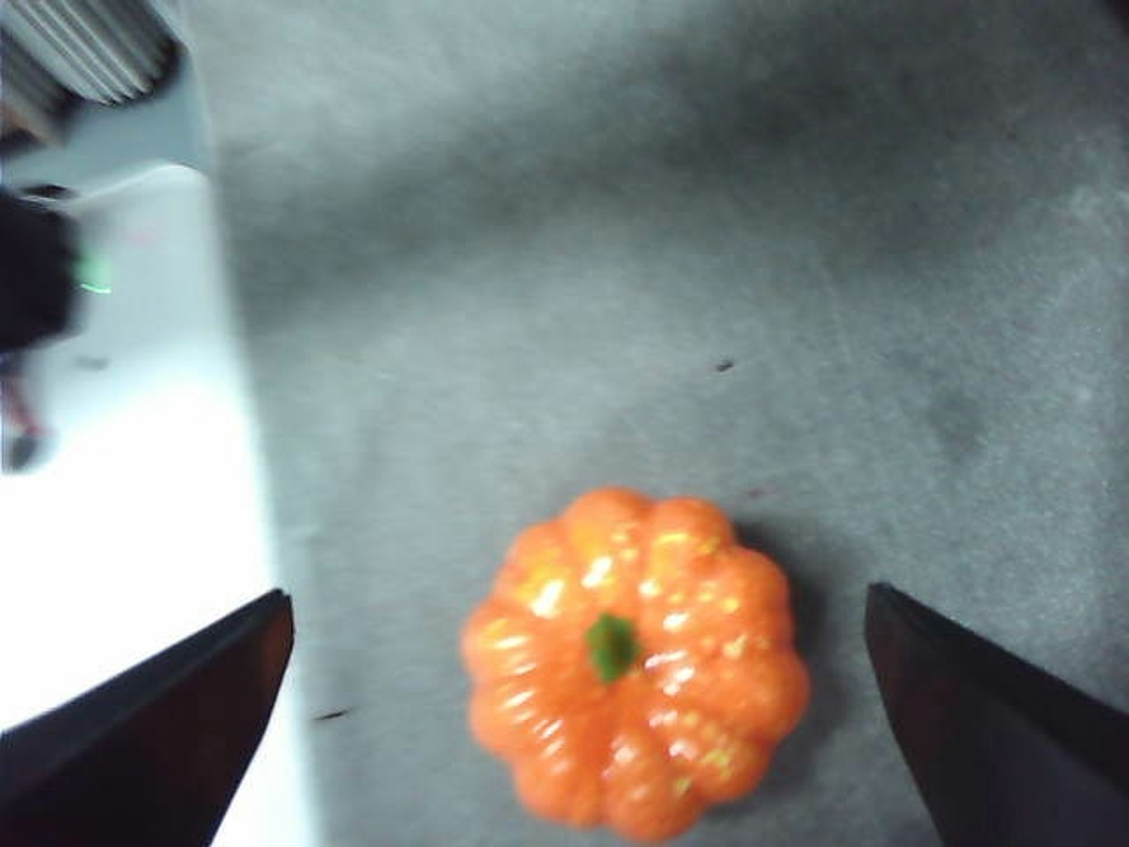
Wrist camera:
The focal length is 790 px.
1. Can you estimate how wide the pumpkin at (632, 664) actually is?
8.1 centimetres wide.
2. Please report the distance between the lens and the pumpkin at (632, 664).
Around 18.1 centimetres.
